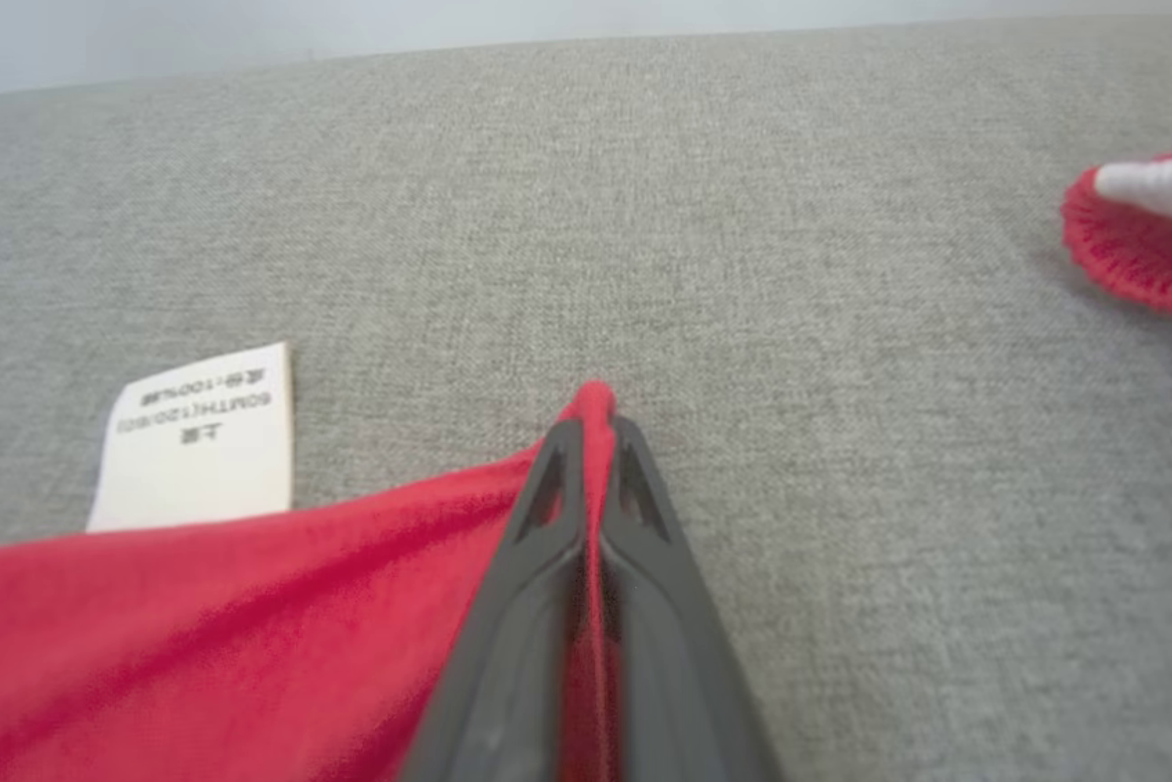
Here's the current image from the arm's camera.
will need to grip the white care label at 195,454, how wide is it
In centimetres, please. 3.0 centimetres.
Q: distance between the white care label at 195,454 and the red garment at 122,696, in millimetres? 34 millimetres.
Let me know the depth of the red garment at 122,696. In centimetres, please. 8.6 centimetres.
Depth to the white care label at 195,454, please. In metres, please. 0.101 metres.
